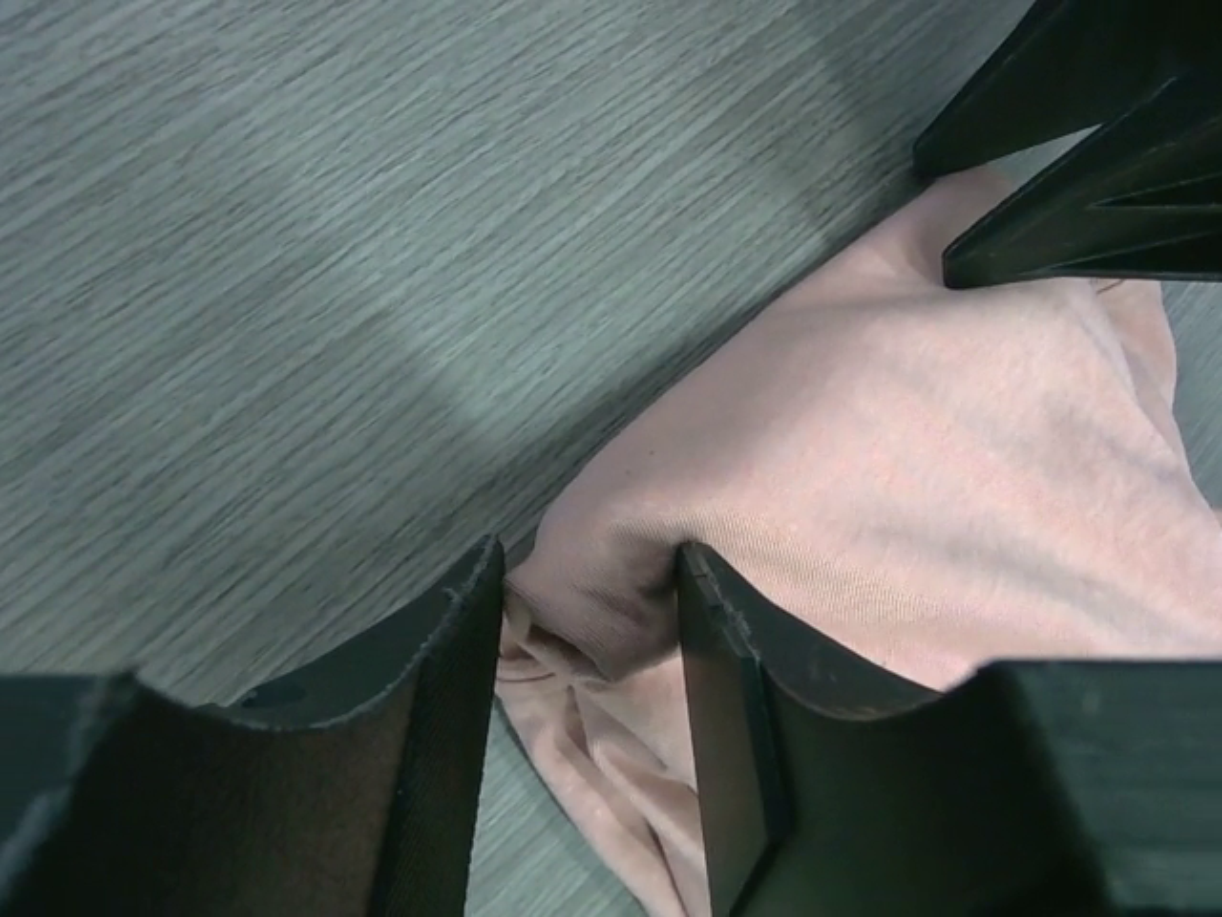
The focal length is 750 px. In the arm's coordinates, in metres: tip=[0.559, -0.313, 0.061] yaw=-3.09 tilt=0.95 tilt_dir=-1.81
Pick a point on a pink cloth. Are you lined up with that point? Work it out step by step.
Pink cloth: pixel (944, 472)
Where the gripper would land if lowered straight down: (596, 554)
Gap right in the image ≈ 0.089 m
Gap up in the image ≈ 0.015 m
Image right, in the arm's axes = (cos(yaw), sin(yaw)) = (cos(-3.09), sin(-3.09)) = (-0.999, -0.052)
Image up, in the arm's axes = (-sin(yaw), cos(yaw)) = (0.052, -0.999)
Move = gap right · image right + gap up · image up = 0.089 · (-0.999, -0.052) + 0.015 · (0.052, -0.999) = (-0.088, -0.020) m
Goal = tip + move = (0.559, -0.313) + (-0.088, -0.020) = (0.471, -0.333) m
Distance to move = √((-0.088)² + (-0.020)²) = 0.090 m
Lined up (within 0.02 m)? 0.090 ≥ 0.02, so no
